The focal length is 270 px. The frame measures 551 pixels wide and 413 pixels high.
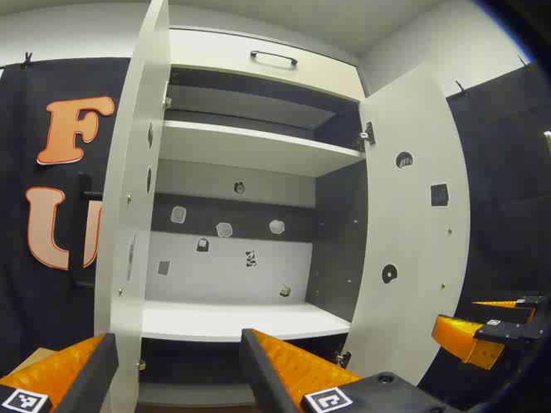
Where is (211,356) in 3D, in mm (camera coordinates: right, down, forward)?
(-149, 498, 652)

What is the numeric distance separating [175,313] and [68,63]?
1192 mm

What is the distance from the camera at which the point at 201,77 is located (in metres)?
0.56

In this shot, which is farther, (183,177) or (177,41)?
(183,177)

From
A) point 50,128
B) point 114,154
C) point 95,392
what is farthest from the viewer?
point 50,128

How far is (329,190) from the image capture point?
0.79 metres

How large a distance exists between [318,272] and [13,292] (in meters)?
1.10

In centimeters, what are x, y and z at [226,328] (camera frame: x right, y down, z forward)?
(-8.0, 27.8, 47.8)

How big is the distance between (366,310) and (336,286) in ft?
0.49

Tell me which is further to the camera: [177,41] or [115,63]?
[115,63]

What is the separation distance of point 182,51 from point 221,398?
0.93 metres

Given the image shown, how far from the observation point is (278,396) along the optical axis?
81 mm

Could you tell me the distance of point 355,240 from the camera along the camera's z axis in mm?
643

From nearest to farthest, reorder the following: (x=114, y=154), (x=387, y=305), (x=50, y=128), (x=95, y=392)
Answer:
(x=95, y=392), (x=114, y=154), (x=387, y=305), (x=50, y=128)

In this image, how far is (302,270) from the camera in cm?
84.6

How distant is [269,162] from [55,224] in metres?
0.76

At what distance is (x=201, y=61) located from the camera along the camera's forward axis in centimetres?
52.7

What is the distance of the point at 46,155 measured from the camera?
26.71 inches

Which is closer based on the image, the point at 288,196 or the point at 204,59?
the point at 204,59

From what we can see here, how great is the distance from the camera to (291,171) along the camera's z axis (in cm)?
82.0

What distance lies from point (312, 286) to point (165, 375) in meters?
0.51

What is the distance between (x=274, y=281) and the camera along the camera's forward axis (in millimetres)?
808

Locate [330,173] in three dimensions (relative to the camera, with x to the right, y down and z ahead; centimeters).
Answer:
(17.1, -10.9, 78.9)
